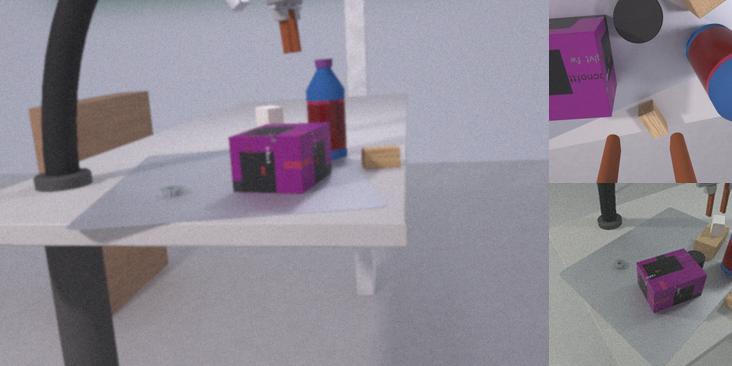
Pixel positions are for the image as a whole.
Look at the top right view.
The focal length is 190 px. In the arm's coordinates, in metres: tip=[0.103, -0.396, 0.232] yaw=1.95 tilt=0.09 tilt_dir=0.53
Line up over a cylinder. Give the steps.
Cylinder: at (637, 19)
Spot straight below the gripper: (640, 40)
Offset right in the picture ≈ -0.002 m
Offset up in the picture ≈ 0.034 m
Picture right, in the arm's axes = (cos(yaw), sin(yaw)) = (cos(1.95), sin(1.95)) = (-0.370, 0.929)
Picture up, in the arm's axes = (-sin(yaw), cos(yaw)) = (-0.929, -0.370)
Move = offset right · picture right + offset up · picture up = -0.002 · (-0.370, 0.929) + 0.034 · (-0.929, -0.370) = (-0.031, -0.014) m
Goal = tip + move = (0.103, -0.396) + (-0.031, -0.014) = (0.072, -0.410) m
Length of the move = √((-0.031)² + (-0.014)²) = 0.034 m
Lined up to begin with (within 0.02 m)? 0.034 ≥ 0.02, so no
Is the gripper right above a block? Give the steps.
Block: at (652, 119)
Spot straight below the gripper: (640, 40)
Offset right in the picture ≈ 0.014 m
Offset up in the picture ≈ -0.118 m
Picture right, in the arm's axes = (cos(yaw), sin(yaw)) = (cos(1.95), sin(1.95)) = (-0.370, 0.929)
Picture up, in the arm's axes = (-sin(yaw), cos(yaw)) = (-0.929, -0.370)
Move = offset right · picture right + offset up · picture up = 0.014 · (-0.370, 0.929) + (-0.118) · (-0.929, -0.370) = (0.104, 0.057) m
Goal = tip + move = (0.103, -0.396) + (0.104, 0.057) = (0.207, -0.339) m
Length of the move = √(0.104² + 0.057²) = 0.119 m
Lined up (within 0.02 m)? 0.119 ≥ 0.02, so no
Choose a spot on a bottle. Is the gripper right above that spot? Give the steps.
Bottle: at (730, 74)
Spot straight below the gripper: (640, 40)
Offset right in the picture ≈ 0.073 m
Offset up in the picture ≈ 0.007 m (measured in the arm's xy plane; from this camera angle, the point appears below the landing spot)
Picture right, in the arm's axes = (cos(yaw), sin(yaw)) = (cos(1.95), sin(1.95)) = (-0.370, 0.929)
Picture up, in the arm's axes = (-sin(yaw), cos(yaw)) = (-0.929, -0.370)
Move = offset right · picture right + offset up · picture up = 0.073 · (-0.370, 0.929) + 0.007 · (-0.929, -0.370) = (-0.034, 0.065) m
Goal = tip + move = (0.103, -0.396) + (-0.034, 0.065) = (0.069, -0.331) m
Length of the move = √((-0.034)² + 0.065²) = 0.073 m
Lined up (within 0.02 m)? 0.073 ≥ 0.02, so no
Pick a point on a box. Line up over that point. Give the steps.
Box: at (566, 69)
Spot straight below the gripper: (640, 40)
Offset right in the picture ≈ -0.078 m
Offset up in the picture ≈ -0.003 m
Picture right, in the arm's axes = (cos(yaw), sin(yaw)) = (cos(1.95), sin(1.95)) = (-0.370, 0.929)
Picture up, in the arm's axes = (-sin(yaw), cos(yaw)) = (-0.929, -0.370)
Move = offset right · picture right + offset up · picture up = -0.078 · (-0.370, 0.929) + (-0.003) · (-0.929, -0.370) = (0.032, -0.071) m
Goal = tip + move = (0.103, -0.396) + (0.032, -0.071) = (0.135, -0.467) m
Length of the move = √(0.032² + (-0.071)²) = 0.078 m
Lined up to begin with (within 0.02 m)? 0.078 ≥ 0.02, so no
